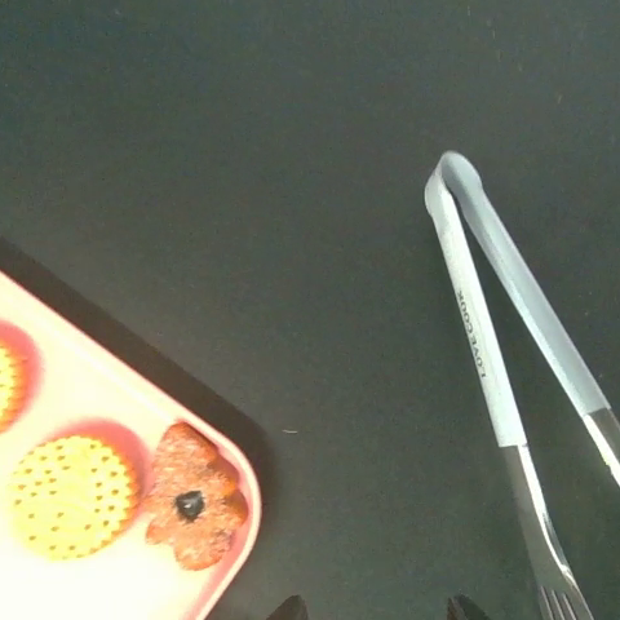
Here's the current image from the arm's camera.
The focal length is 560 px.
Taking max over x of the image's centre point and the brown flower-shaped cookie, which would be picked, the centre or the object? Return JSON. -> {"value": "the centre"}
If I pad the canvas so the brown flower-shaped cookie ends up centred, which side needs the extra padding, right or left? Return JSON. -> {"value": "left"}
